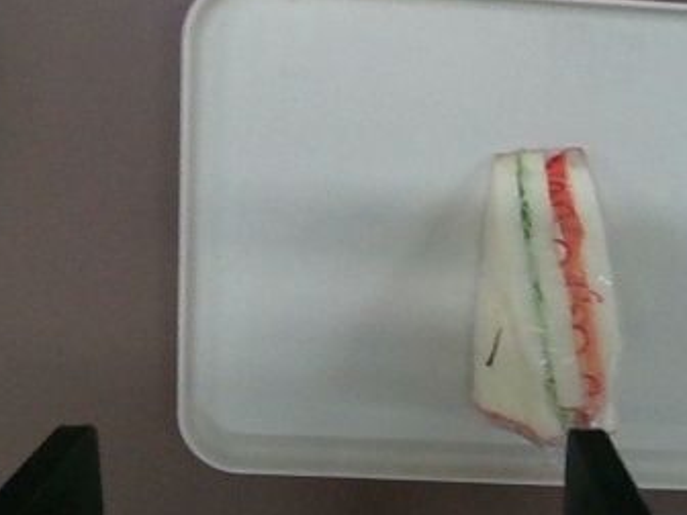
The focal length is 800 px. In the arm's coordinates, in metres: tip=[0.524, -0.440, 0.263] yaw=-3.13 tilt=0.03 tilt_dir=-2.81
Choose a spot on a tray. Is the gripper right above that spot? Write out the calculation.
Tray: at (332, 197)
Where the gripper would land: (360, 206)
Offset right in the image ≈ -0.014 m
Offset up in the image ≈ 0.005 m
Image right, in the arm's axes = (cos(yaw), sin(yaw)) = (cos(-3.13), sin(-3.13)) = (-1.000, -0.012)
Image up, in the arm's axes = (-sin(yaw), cos(yaw)) = (0.012, -1.000)
Move = offset right * image right + offset up * image up = -0.014 * (-1.000, -0.012) + 0.005 * (0.012, -1.000) = (0.014, -0.005) m
Goal = tip + move = (0.524, -0.440) + (0.014, -0.005) = (0.538, -0.445) m
Length of the move = sqrt(0.014^2 + (-0.005)^2) = 0.015 m
Lined up (within 0.02 m)? 0.015 < 0.02, so yes
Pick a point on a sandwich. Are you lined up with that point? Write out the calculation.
Sandwich: at (548, 297)
Where the gripper would land: (360, 206)
Offset right in the image ≈ 0.090 m
Offset up in the image ≈ -0.035 m
Image right, in the arm's axes = (cos(yaw), sin(yaw)) = (cos(-3.13), sin(-3.13)) = (-1.000, -0.012)
Image up, in the arm's axes = (-sin(yaw), cos(yaw)) = (0.012, -1.000)
Move = offset right * image right + offset up * image up = 0.090 * (-1.000, -0.012) + (-0.035) * (0.012, -1.000) = (-0.090, 0.034) m
Goal = tip + move = (0.524, -0.440) + (-0.090, 0.034) = (0.434, -0.406) m
Length of the move = sqrt((-0.090)^2 + 0.034^2) = 0.096 m
Lined up (within 0.02 m)? 0.096 >= 0.02, so no
